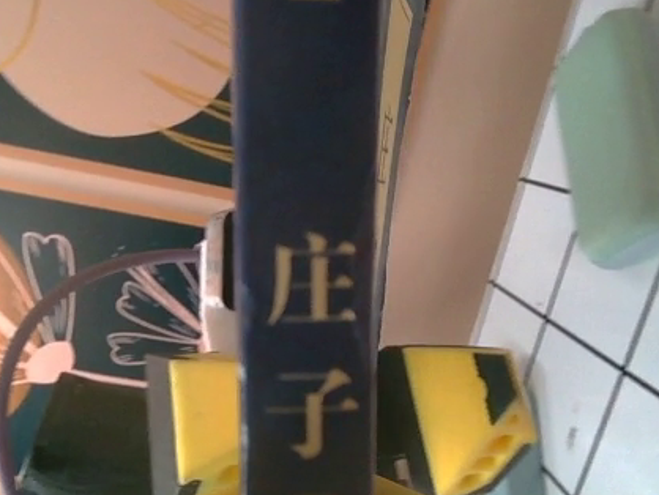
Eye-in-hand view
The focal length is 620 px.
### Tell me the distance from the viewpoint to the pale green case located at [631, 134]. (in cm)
38.7 cm

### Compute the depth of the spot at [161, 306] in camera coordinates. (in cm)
61.6 cm

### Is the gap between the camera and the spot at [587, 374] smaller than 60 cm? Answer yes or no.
Yes

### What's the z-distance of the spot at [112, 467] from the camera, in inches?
10.5 in

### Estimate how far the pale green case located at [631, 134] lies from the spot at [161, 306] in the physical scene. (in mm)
437 mm

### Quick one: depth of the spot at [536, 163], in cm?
57.0 cm

